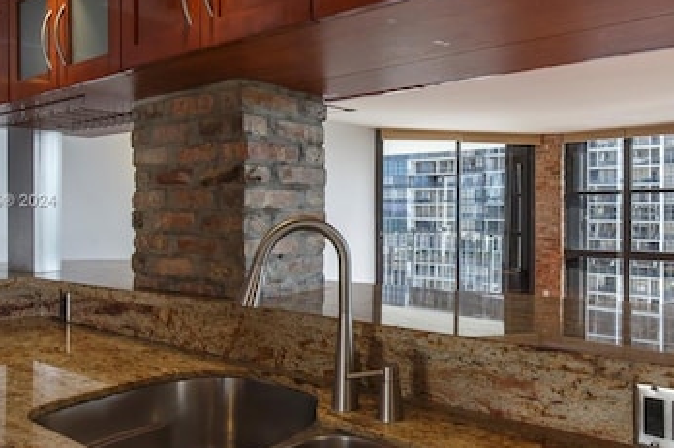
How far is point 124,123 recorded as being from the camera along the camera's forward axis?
2.72 meters

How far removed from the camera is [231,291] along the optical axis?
1.83 m

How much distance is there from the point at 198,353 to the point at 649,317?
123cm

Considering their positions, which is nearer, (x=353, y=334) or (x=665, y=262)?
(x=353, y=334)

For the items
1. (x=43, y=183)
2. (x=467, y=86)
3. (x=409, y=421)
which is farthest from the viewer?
(x=467, y=86)

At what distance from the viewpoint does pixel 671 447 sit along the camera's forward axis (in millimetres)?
916

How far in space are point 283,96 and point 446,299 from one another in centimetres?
81

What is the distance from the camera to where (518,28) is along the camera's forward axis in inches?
47.1

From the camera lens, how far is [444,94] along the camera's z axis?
4481mm

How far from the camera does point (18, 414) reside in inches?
53.4

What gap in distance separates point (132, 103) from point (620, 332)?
1.75m

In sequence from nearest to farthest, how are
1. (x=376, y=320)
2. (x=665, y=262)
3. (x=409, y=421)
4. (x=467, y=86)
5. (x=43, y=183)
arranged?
(x=409, y=421) < (x=376, y=320) < (x=43, y=183) < (x=467, y=86) < (x=665, y=262)

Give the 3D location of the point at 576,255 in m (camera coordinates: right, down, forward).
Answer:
(2.77, 0.36, 6.62)

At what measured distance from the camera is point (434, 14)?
1129mm

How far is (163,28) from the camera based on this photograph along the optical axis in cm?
159

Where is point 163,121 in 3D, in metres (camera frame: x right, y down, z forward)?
(-0.55, -0.34, 2.06)

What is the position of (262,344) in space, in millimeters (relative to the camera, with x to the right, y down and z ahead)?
(-185, 313, 1637)

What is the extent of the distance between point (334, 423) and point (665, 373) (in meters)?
0.62

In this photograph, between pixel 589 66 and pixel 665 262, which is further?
pixel 665 262

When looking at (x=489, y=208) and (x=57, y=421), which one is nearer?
(x=57, y=421)

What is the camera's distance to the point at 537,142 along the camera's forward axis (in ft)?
21.9

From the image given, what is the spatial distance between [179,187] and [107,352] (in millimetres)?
529

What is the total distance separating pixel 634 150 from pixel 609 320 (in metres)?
5.57
